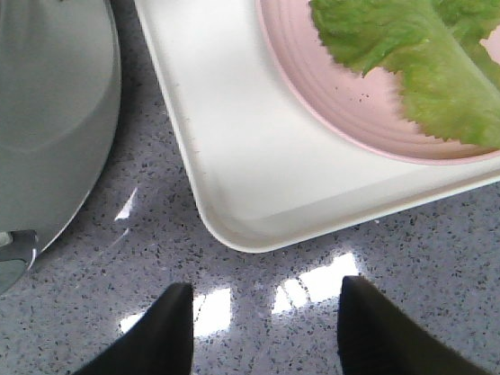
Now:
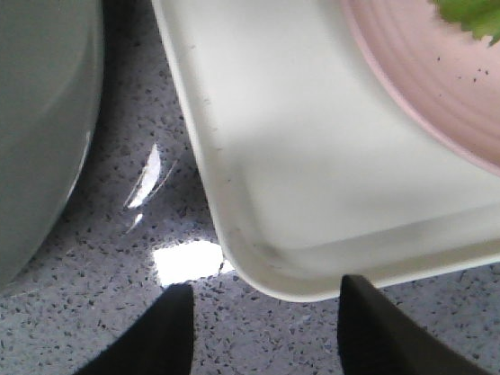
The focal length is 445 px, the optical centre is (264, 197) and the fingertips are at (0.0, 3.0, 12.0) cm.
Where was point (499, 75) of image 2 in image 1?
[375, 97]
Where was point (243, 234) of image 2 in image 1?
[215, 210]
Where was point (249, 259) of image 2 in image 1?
[220, 227]
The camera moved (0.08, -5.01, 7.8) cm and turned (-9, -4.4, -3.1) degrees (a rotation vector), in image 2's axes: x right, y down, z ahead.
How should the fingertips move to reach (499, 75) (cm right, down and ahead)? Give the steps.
Match in image 1: (375, 97)
Lens distortion: small
Without the rotation = (375, 97) rotated by (9, 4.4, 3.1) degrees = (426, 25)
Shift in x = 426 − 499 = -73 px
Pixels from centre = 426 − 264 = 162 px
Depth = (focal length × move right − pixels from centre × move ahead) ÷ shift = (445 × 0.08 − 162 × 7.8) ÷ (-73) = (35.6 − 1263.6) ÷ (-73) = -1228 ÷ (-73) = 16.8 cm
Right of the camera = (x − centre x) × depth ÷ focal length = (499 − 264) × 16.8 ÷ 445 = 8.9 cm
Down from the camera = (y − centre y) × depth ÷ focal length = (75 − 197) × 16.8 ÷ 445 = -4.6 cm
Offset = (right, down, depth) − fingertips = (8.9, -4.6, 16.8) − (0.0, 3.0, 12.0) = (8.9, -7.6, 4.8) cm
Between the fingers? no
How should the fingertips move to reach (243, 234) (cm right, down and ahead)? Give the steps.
Match in image 1: (215, 210)
Lens distortion: small
Without the rotation = (215, 210) rotated by (9, 4.4, 3.1) degrees = (250, 138)
Shift in y = 138 − 234 = -96 px
Pixels from centre = 138 − 197 = -59 px
Depth = (focal length × move down − pixels from centre × move ahead) ÷ shift = (445 × (-5.01) − (-59) × 7.8) ÷ (-96) = (-2229.45 − (-460.2)) ÷ (-96) = -1769.25 ÷ (-96) = 18.4 cm
Right of the camera = (x − centre x) × depth ÷ focal length = (243 − 264) × 18.4 ÷ 445 = -0.9 cm
Down from the camera = (y − centre y) × depth ÷ focal length = (234 − 197) × 18.4 ÷ 445 = 1.5 cm
Offset = (right, down, depth) − fingertips = (-0.9, 1.5, 18.4) − (0.0, 3.0, 12.0) = (-0.9, -1.5, 6.4) cm
Between the fingers? no
